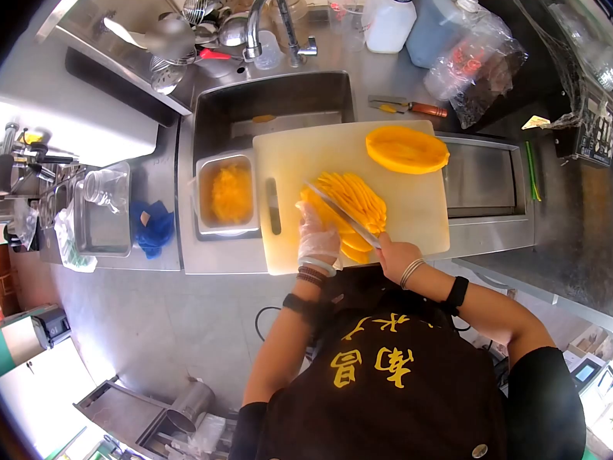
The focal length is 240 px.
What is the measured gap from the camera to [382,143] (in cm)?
40.1

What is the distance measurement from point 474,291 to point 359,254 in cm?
24.2

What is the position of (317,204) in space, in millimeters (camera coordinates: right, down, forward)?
(21, -51, 466)

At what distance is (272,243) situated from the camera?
0.49m

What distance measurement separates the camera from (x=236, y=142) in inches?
29.84

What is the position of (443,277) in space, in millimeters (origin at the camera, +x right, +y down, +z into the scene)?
(214, 76, 323)

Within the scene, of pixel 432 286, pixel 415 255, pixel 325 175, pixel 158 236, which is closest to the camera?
pixel 432 286

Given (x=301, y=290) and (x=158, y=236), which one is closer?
(x=301, y=290)

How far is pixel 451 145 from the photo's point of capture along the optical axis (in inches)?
29.91

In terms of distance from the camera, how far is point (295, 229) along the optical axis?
483 millimetres

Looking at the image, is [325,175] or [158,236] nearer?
[325,175]

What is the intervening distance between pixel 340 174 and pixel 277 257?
21.1 centimetres

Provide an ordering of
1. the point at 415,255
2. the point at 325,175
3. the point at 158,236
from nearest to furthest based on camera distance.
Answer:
the point at 415,255 < the point at 325,175 < the point at 158,236

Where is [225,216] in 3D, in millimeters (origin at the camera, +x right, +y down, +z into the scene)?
(-195, -32, 551)

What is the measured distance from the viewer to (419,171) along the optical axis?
15.74 inches

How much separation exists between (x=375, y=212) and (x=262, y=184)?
0.773 ft

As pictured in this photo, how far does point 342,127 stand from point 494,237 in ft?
2.45

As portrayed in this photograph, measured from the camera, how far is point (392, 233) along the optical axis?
462mm

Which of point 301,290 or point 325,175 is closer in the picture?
point 301,290

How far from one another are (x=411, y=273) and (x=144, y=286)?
1627 millimetres

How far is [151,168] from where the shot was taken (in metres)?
0.53

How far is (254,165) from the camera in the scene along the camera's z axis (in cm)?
48.0

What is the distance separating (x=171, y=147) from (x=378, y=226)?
1.815 ft
